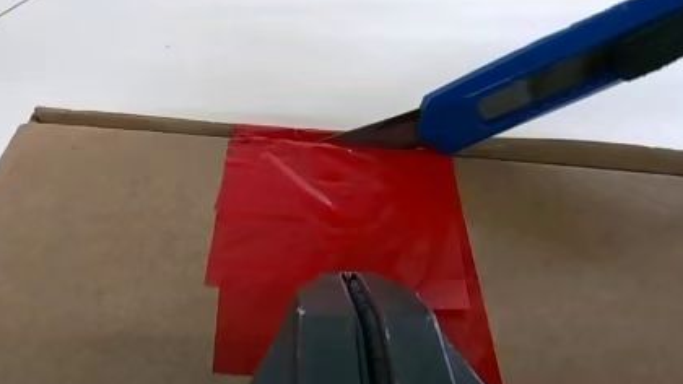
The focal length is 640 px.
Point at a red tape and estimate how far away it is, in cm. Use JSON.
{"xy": [308, 209], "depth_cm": 12.0}
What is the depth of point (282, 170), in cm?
12.7
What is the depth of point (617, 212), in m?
0.123
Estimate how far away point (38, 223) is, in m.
0.117
